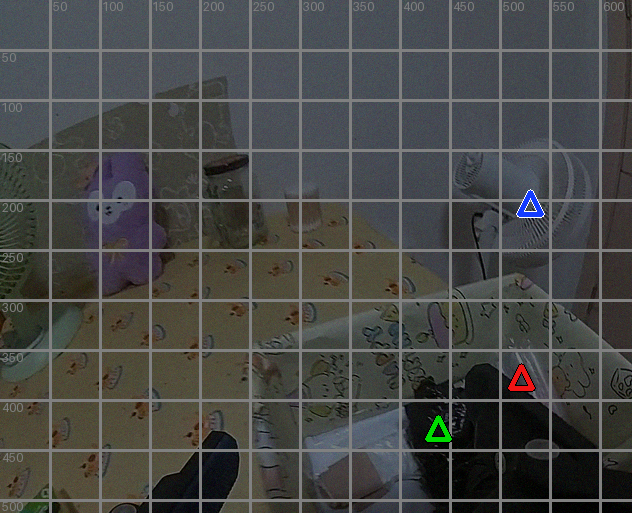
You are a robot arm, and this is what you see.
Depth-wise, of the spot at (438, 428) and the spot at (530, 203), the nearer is the spot at (438, 428).
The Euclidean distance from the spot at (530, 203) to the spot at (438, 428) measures 61.7 centimeters.
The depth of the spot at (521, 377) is 18.8 centimeters.
